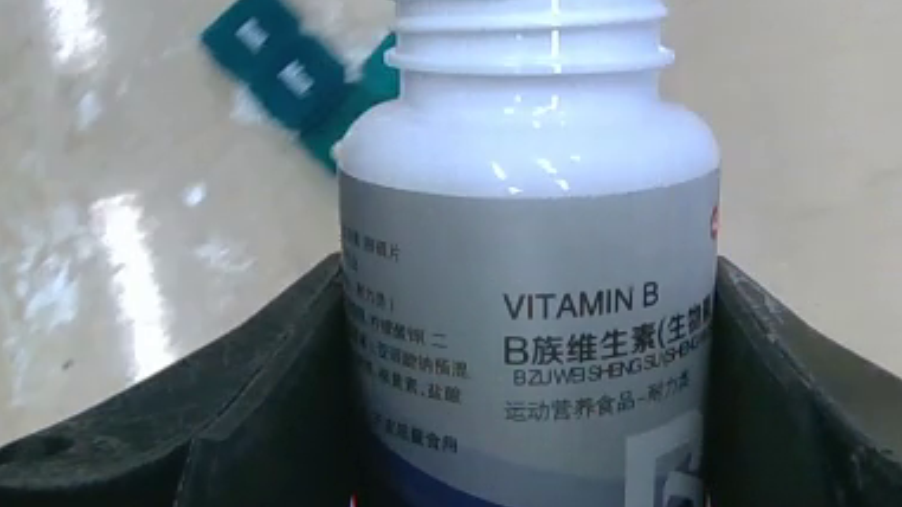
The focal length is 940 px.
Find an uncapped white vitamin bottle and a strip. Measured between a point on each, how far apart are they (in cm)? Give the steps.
Uncapped white vitamin bottle: pixel (526, 292), depth ≈ 10.3 cm
Strip: pixel (299, 67), depth ≈ 40.6 cm
Gap in the image plane ≈ 11.8 cm
Depth gap = 40.6 − 10.3 = 30.3 cm
Total distance = √(gap in the image plane² + depth gap²) = √(11.8² + 30.3²) = 32.5 cm
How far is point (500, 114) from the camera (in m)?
0.106
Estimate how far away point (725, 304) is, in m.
0.123
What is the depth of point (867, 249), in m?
0.478
